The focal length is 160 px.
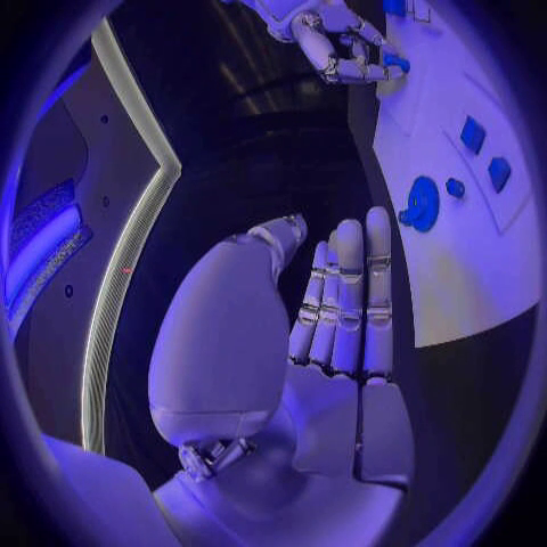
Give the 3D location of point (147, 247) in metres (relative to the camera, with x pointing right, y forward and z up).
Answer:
(-1.071, 1.035, 0.170)

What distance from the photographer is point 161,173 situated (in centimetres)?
119.6

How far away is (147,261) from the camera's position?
970 mm

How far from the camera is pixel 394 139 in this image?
0.612ft

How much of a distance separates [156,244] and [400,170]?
1410 mm

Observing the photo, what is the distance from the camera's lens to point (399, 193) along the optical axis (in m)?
0.206

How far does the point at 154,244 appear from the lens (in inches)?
39.99

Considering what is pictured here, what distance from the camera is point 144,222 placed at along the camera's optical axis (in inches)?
41.55

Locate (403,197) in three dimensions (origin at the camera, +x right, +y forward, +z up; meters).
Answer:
(0.214, 0.193, 0.101)

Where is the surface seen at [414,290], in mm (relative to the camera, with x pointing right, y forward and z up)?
(212, 179, -21)

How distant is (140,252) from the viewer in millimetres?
1018

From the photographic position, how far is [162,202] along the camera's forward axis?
1195 millimetres

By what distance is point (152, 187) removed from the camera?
3.690 feet
